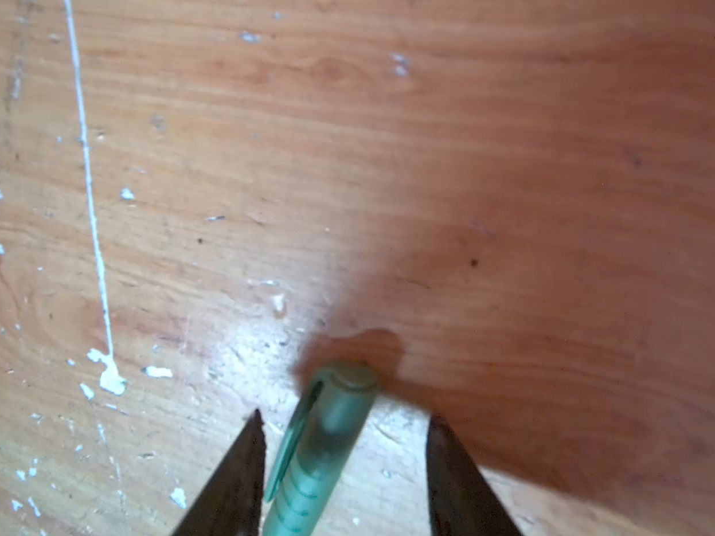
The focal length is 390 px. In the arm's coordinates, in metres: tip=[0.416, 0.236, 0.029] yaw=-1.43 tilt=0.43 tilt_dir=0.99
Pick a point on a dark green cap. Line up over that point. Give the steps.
Dark green cap: at (314, 457)
Going straight down, the gripper lands at: (341, 438)
Offset right in the picture ≈ -0.007 m
Offset up in the picture ≈ -0.005 m
Picture right, in the arm's axes = (cos(yaw), sin(yaw)) = (cos(-1.43), sin(-1.43)) = (0.140, -0.990)
Picture up, in the arm's axes = (-sin(yaw), cos(yaw)) = (0.990, 0.140)
Move = offset right * picture right + offset up * picture up = -0.007 * (0.140, -0.990) + (-0.005) * (0.990, 0.140) = (-0.006, 0.006) m
Goal = tip + move = (0.416, 0.236) + (-0.006, 0.006) = (0.410, 0.242) m
Distance to move = sqrt((-0.006)^2 + 0.006^2) = 0.008 m
Lined up before the move (within 0.02 m)? 0.008 < 0.02, so yes
